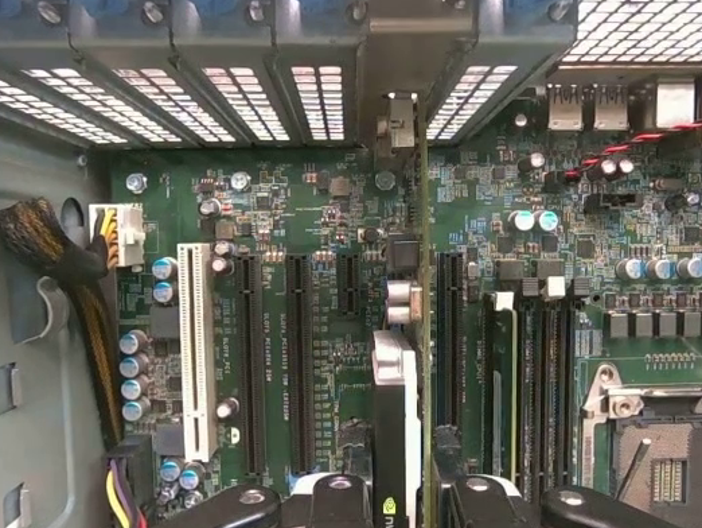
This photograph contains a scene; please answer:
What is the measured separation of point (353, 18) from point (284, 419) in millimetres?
162

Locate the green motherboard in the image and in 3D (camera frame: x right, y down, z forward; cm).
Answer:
(316, 222), at (-1.4, -1.7, 21.8)

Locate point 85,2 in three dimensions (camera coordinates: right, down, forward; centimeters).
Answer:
(-4.9, -4.9, 10.1)

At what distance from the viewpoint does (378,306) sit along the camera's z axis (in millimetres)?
219

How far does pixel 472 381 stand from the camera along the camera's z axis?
0.219 metres

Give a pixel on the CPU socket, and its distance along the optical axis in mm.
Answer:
[663,453], 219 mm

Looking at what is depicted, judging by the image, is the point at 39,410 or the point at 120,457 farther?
the point at 120,457

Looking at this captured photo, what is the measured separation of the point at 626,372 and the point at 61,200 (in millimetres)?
233

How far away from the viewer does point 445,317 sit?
0.215m

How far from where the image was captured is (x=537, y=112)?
0.681 feet

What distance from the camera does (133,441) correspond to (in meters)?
0.213

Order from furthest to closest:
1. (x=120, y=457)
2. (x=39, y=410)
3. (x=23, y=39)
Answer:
(x=120, y=457) → (x=39, y=410) → (x=23, y=39)

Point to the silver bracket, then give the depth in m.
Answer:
(402,120), 0.152 m

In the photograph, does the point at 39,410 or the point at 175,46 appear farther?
the point at 39,410

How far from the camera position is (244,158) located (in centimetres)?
21.8

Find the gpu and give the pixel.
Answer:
(394, 424)

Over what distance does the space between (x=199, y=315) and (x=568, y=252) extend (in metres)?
0.152

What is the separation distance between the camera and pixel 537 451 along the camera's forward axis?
21.8cm

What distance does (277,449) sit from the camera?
8.67 inches

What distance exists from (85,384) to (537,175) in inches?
7.82

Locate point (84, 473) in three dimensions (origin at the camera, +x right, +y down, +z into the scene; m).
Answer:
(-0.102, 0.080, 0.202)
